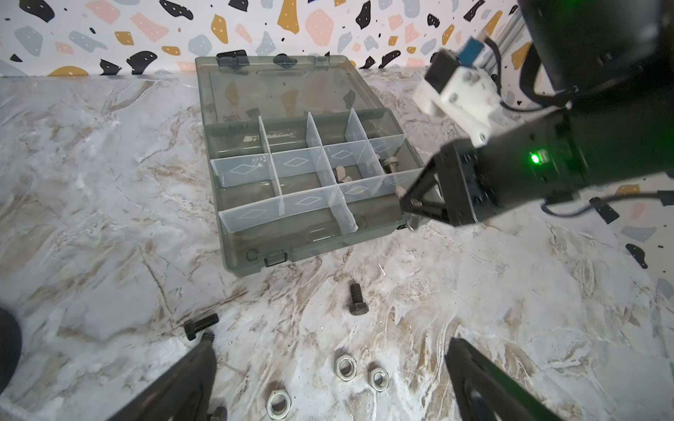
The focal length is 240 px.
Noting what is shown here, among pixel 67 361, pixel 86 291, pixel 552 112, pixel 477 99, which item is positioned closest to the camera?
pixel 552 112

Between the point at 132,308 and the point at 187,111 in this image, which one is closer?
the point at 132,308

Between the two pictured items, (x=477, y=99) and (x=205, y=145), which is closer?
(x=477, y=99)

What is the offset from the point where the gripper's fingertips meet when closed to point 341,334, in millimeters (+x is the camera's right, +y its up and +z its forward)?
(10, -81, 191)

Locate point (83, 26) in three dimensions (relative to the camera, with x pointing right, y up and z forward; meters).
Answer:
(-0.367, 0.266, 0.349)

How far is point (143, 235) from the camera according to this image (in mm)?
291

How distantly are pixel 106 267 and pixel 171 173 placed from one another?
0.133 meters

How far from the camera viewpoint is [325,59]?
506 millimetres

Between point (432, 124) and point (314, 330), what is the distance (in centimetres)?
43.4

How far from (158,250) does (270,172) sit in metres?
0.163

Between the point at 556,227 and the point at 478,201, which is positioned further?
the point at 556,227

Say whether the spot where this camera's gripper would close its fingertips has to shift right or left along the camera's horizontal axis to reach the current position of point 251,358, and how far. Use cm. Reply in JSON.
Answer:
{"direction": "left", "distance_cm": 8.9}

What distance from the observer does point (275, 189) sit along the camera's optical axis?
317 millimetres

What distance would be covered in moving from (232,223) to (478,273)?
356 mm

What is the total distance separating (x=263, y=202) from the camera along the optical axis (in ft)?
0.905

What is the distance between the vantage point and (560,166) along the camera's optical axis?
0.494 feet

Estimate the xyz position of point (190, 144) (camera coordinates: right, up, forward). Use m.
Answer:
(-0.216, 0.105, 0.358)

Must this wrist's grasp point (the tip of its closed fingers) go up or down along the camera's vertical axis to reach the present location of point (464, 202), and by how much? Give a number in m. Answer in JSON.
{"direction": "up", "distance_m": 0.062}

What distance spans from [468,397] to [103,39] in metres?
0.588

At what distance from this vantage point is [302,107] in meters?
0.439

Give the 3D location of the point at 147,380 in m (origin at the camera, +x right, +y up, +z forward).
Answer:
(-0.184, -0.150, 0.234)

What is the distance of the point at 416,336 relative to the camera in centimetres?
30.2

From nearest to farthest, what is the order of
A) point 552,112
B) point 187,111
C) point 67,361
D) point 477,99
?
point 552,112, point 477,99, point 67,361, point 187,111

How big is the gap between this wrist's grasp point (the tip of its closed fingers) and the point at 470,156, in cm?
17.7

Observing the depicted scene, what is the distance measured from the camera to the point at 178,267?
0.283 metres

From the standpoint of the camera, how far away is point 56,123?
0.332 m

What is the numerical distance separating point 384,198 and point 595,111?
256 millimetres
